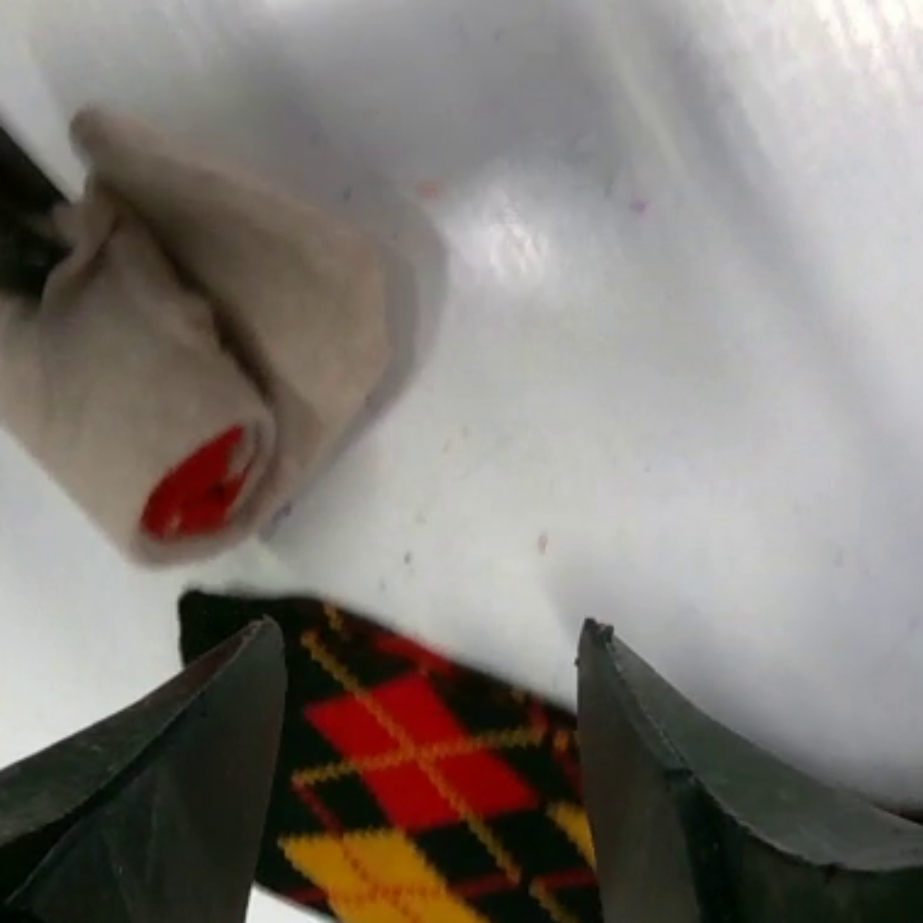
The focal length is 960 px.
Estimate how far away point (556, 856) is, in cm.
20.3
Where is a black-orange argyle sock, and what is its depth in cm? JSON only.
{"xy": [427, 817], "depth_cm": 21.5}
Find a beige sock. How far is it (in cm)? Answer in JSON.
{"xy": [200, 354], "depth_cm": 18.8}
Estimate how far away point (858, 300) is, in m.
0.161
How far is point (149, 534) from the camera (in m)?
0.193
